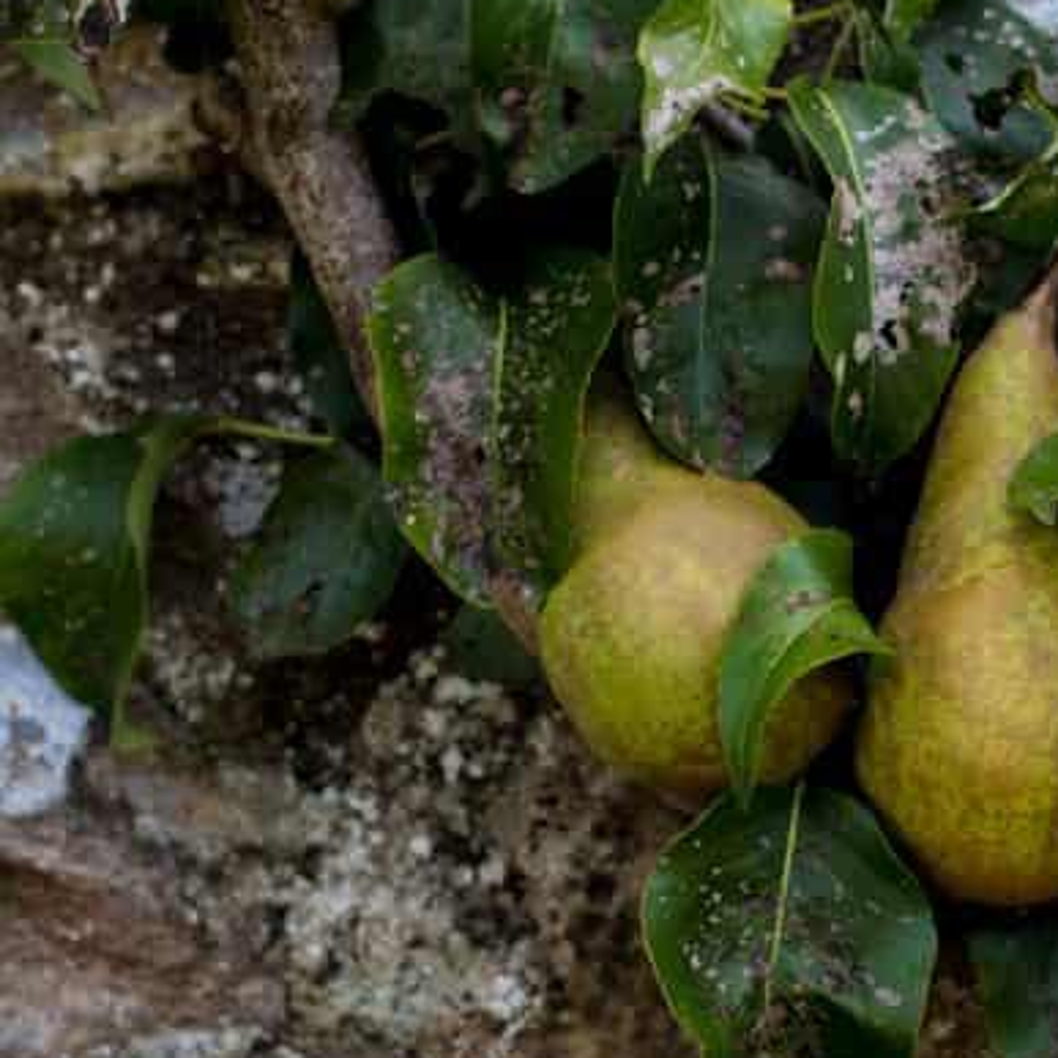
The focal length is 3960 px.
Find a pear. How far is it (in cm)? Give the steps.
Location: (1010, 660)
Opposite edges: (999, 321), (1015, 900)
Size in the image = √((1015 − 999)² + (900 − 321)²) = 579 px
Actual size ≈ 11.8 cm
Distance from the camera = focal length × actual size / size in the image = 3960 × 11.8 / 579 = 80.7 cm
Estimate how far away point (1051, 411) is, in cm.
84.5
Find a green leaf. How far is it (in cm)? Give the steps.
Location: (884, 266)
Opposite edges: (870, 86), (892, 460)
Size in the image = √((892 − 870)² + (460 − 86)²) = 375 px
Actual size ≈ 7.9 cm
Distance from the camera = focal length × actual size / size in the image = 3960 × 7.9 / 375 = 83.4 cm
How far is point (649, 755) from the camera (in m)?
0.815
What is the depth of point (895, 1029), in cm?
81.2
